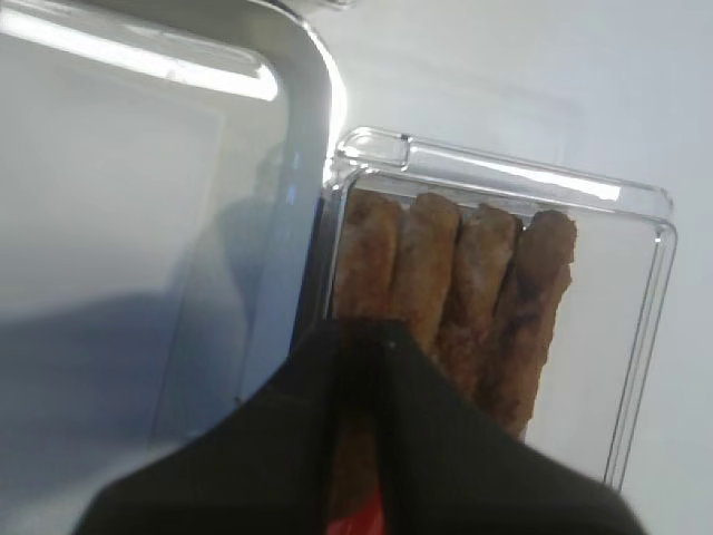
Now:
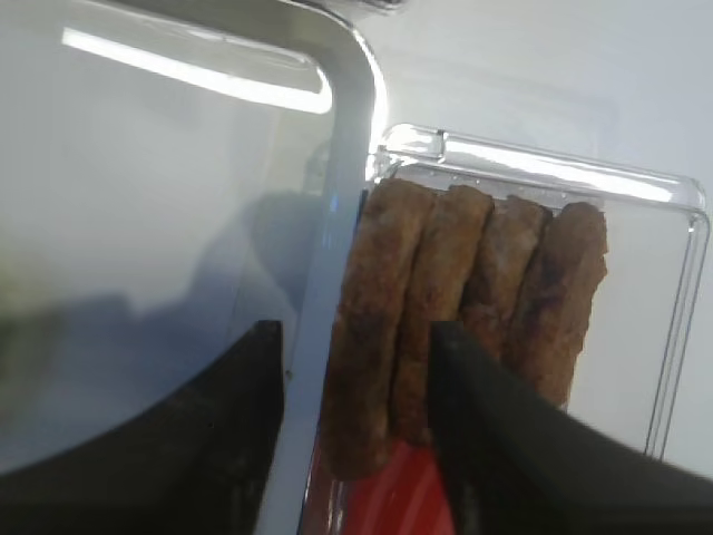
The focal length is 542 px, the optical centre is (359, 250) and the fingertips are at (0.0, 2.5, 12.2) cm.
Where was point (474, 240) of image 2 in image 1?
[450, 255]
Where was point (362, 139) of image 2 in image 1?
[319, 144]
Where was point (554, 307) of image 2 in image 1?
[531, 325]
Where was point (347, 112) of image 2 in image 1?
[301, 114]
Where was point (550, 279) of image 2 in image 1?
[527, 295]
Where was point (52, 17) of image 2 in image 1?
out of view
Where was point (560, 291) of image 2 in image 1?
[538, 308]
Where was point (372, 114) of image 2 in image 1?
[329, 116]
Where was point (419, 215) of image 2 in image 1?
[393, 231]
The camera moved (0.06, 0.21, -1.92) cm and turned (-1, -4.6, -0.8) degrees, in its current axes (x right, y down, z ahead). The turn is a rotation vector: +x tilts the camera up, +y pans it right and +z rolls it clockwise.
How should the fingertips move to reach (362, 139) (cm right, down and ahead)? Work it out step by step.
Same point in image 1: (319, 144)
Lens distortion: small
Corrected for the turn = (319, 144) rotated by (1, 4.6, 0.8) degrees = (364, 134)
Disparity in y = 134 − 139 = -5 px, too small to triangulate
Depth by eye ≈ 19.9 cm
Right of the camera = (x − centre x) × depth ÷ focal length = (362 − 359) × 19.9 ÷ 542 = 0.1 cm
Down from the camera = (y − centre y) × depth ÷ focal length = (139 − 250) × 19.9 ÷ 542 = -4.1 cm
From the fingertips = (right, down, depth) − fingertips = (0.1, -4.1, 19.9) − (0.0, 2.5, 12.2) = (0.1, -6.6, 7.7) cm
Between the fingers? no
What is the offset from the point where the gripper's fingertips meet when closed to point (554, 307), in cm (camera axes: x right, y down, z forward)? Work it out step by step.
Same point in image 1: (531, 325)
Lens distortion: small
Corrected for the turn = (531, 325) rotated by (1, 4.6, 0.8) degrees = (579, 320)
Disparity in x = 579 − 554 = 25 px
Pixels from centre = 579 − 359 = 220 px
Depth = (focal length × move right − pixels from centre × move ahead) ÷ disparity = (542 × 0.06 − 220 × (-1.92)) ÷ 25 = (32.52 − (-422.4)) ÷ 25 = 454.92 ÷ 25 = 18.2 cm
Right of the camera = (x − centre x) × depth ÷ focal length = (554 − 359) × 18.2 ÷ 542 = 6.5 cm
Down from the camera = (y − centre y) × depth ÷ focal length = (307 − 250) × 18.2 ÷ 542 = 1.9 cm
From the fingertips = (right, down, depth) − fingertips = (6.5, 1.9, 18.2) − (0.0, 2.5, 12.2) = (6.5, -0.6, 6.0) cm
Between the fingers? no
